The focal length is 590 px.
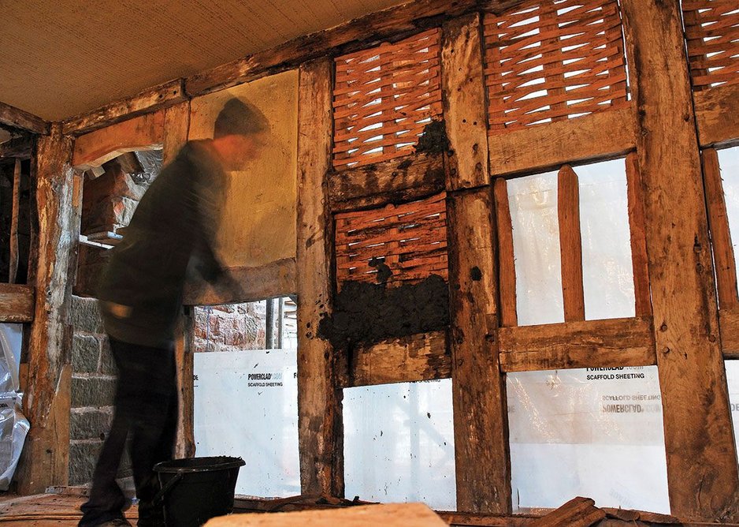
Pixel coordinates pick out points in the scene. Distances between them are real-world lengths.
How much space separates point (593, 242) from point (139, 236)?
2057mm

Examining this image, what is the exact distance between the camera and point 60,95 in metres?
3.81

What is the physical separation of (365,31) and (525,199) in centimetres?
118

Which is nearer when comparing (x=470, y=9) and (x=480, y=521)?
(x=480, y=521)

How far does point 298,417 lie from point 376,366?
482mm

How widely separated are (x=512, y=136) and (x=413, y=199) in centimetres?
54

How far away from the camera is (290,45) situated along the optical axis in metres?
3.23

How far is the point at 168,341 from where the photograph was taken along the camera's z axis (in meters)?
2.58

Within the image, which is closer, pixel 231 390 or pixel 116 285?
pixel 116 285

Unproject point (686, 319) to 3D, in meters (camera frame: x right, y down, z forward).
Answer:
(1.18, 0.21, 2.18)

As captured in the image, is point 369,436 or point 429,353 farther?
point 369,436

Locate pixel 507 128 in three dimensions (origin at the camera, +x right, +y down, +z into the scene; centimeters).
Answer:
(62, -61, 265)

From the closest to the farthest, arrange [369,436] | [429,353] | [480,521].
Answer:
[480,521] < [429,353] < [369,436]

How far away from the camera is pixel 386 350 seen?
2.75 metres

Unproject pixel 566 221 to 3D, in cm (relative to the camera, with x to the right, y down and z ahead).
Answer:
(84, -18, 250)

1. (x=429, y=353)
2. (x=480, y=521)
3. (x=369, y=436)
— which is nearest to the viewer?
(x=480, y=521)

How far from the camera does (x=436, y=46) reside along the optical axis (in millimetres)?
2848

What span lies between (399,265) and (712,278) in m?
1.28

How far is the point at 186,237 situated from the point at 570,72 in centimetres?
183

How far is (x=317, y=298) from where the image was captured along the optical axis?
2953 millimetres

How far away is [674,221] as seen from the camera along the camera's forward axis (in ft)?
7.39

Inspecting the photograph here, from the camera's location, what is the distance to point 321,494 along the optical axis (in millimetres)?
2715

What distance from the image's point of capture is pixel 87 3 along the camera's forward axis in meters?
2.88
